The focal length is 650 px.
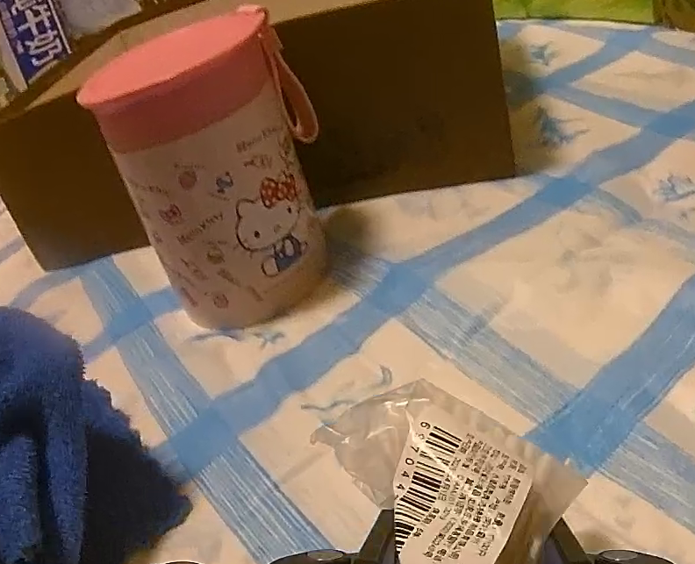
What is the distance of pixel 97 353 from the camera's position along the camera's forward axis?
1.138ft

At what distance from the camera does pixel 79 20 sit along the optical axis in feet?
3.13

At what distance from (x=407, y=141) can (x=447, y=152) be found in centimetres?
2.3

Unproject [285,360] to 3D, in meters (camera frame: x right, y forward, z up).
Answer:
(-0.028, 0.292, -0.035)

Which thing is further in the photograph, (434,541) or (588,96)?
(588,96)

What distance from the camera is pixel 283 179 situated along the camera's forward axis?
30.8 centimetres

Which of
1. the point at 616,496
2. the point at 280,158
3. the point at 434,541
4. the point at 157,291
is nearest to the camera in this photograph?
the point at 434,541

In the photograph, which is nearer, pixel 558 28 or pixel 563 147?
pixel 563 147

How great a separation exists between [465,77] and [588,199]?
91mm

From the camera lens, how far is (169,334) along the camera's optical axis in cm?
33.8

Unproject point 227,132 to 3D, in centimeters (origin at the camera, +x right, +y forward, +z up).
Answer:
(-5.3, 27.7, 6.5)

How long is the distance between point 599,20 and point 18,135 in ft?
1.64

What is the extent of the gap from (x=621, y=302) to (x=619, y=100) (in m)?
0.22

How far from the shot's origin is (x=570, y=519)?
190 millimetres

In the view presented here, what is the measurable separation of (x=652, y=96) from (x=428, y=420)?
1.226ft

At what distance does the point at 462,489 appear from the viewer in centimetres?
12.1

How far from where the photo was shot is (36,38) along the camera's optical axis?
0.91 metres

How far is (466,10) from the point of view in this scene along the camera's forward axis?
12.14 inches

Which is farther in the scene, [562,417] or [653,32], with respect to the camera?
[653,32]

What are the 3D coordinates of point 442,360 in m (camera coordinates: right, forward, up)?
(0.038, 0.262, -0.032)

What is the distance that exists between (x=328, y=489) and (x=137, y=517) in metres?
0.08

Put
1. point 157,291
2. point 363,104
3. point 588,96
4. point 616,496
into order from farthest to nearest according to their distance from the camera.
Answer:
point 588,96
point 157,291
point 363,104
point 616,496

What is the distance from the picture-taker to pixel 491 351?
259 mm
